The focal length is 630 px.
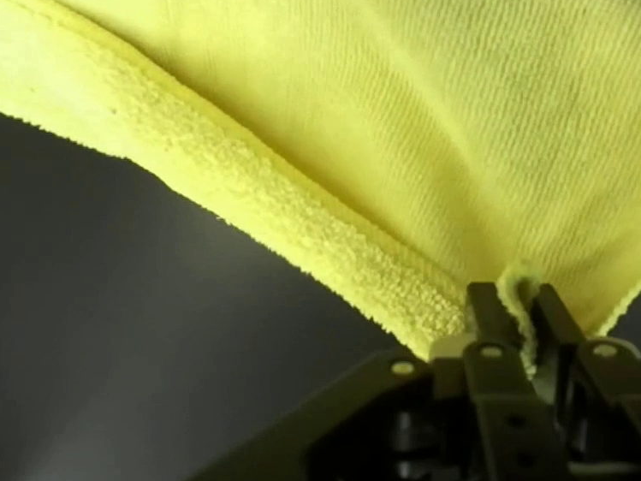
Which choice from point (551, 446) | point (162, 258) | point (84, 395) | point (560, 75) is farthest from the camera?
point (84, 395)

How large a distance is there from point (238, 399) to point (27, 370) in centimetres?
14.9

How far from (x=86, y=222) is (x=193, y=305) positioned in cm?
6.2

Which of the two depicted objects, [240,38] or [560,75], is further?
[240,38]

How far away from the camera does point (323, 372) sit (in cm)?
30.2

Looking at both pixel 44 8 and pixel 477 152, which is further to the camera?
pixel 44 8

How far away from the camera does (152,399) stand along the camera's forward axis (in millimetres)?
376

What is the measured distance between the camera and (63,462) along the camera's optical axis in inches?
17.77

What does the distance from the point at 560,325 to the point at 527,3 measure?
0.08 meters

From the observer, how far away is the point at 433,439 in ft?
0.39

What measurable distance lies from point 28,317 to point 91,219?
107 millimetres

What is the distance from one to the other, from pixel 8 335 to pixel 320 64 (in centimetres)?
29.7

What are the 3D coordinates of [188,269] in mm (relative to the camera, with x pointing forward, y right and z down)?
(297, -59, 13)

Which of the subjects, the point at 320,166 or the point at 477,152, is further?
the point at 320,166

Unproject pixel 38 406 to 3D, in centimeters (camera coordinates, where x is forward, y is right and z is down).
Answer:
(42.4, -17.7, 10.5)

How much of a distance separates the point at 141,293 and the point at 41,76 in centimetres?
12.5

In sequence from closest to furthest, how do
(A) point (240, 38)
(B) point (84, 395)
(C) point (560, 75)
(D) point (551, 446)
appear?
(D) point (551, 446)
(C) point (560, 75)
(A) point (240, 38)
(B) point (84, 395)

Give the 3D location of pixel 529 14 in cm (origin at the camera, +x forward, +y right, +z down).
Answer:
(15.7, 5.4, -5.8)

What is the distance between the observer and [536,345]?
0.15 m

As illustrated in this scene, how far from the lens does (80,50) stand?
0.21 m

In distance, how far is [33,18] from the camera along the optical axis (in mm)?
215

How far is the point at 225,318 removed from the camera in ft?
1.00

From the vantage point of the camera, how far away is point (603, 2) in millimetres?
149
